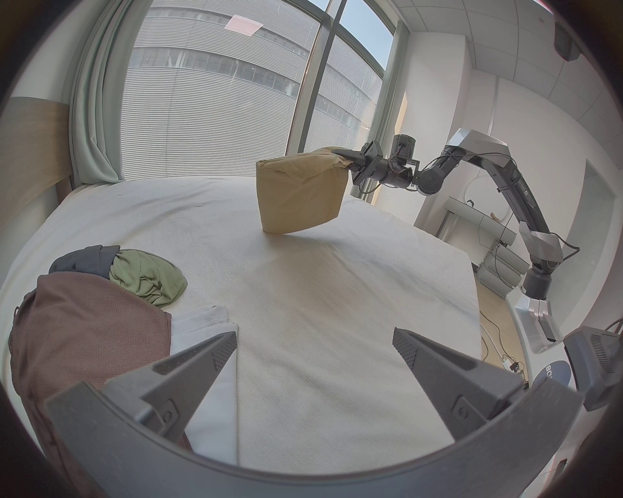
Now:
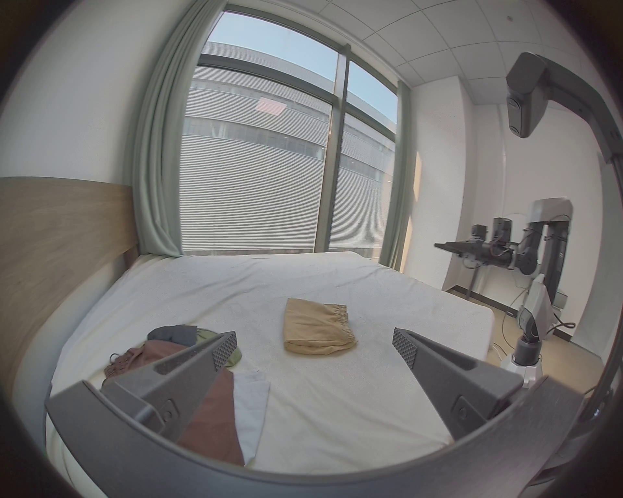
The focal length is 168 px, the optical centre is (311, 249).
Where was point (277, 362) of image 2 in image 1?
[245, 290]
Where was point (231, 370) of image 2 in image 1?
[168, 310]
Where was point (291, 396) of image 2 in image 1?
[277, 346]
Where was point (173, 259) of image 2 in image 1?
[109, 186]
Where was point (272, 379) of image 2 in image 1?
[240, 318]
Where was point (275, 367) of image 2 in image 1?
[244, 299]
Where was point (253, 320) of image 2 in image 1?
[206, 236]
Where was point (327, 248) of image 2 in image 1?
hidden
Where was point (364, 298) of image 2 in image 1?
[346, 221]
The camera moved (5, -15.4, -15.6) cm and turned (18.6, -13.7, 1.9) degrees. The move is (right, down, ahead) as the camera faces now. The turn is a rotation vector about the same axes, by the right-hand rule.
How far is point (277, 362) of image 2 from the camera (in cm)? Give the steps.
In image 1: (245, 290)
Lens distortion: too large to triangulate
Depth by eye ≈ 40.6 cm
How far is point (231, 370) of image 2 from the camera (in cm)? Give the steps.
In image 1: (168, 310)
Lens distortion: too large to triangulate
Depth by eye ≈ 35.1 cm
